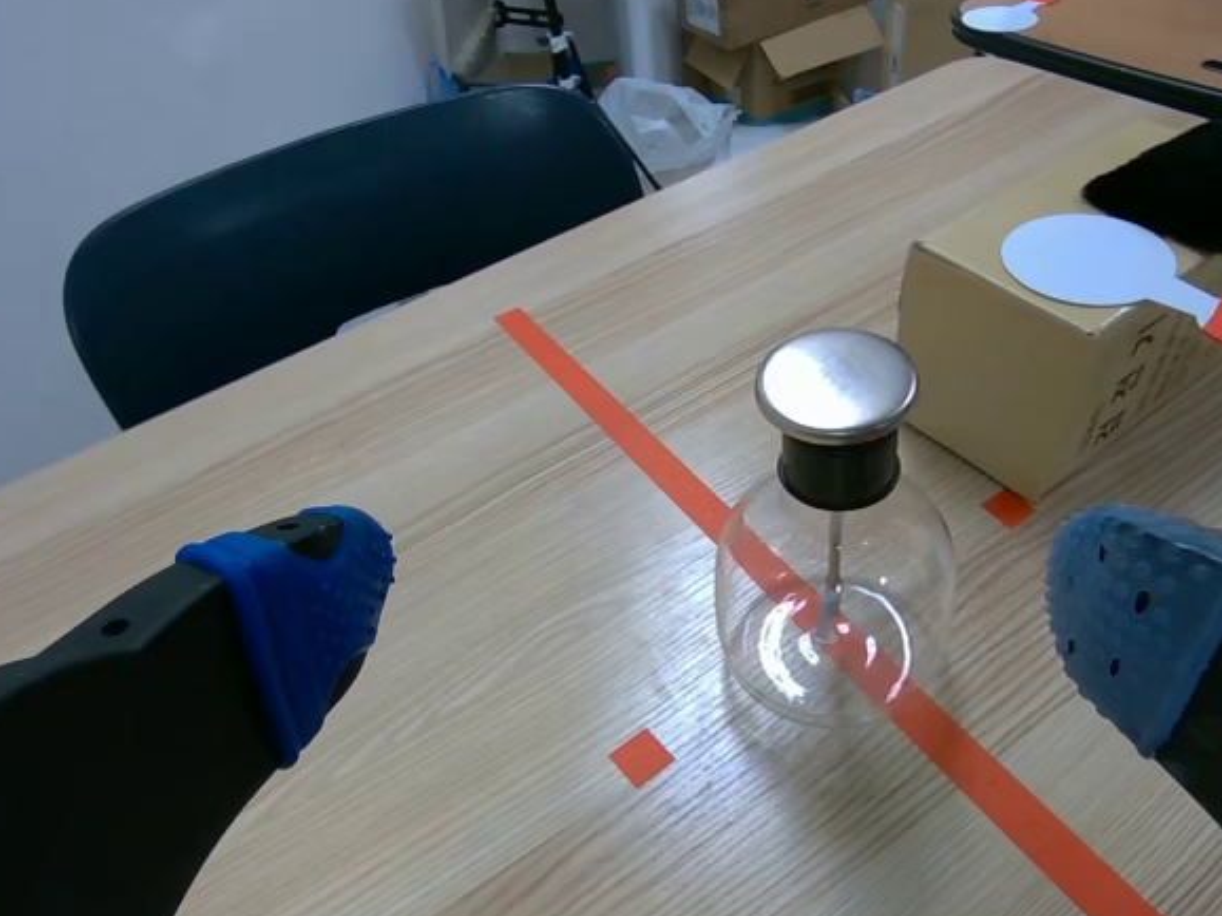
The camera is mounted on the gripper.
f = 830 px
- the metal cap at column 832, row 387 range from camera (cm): 24.6
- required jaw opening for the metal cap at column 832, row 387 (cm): 4.7
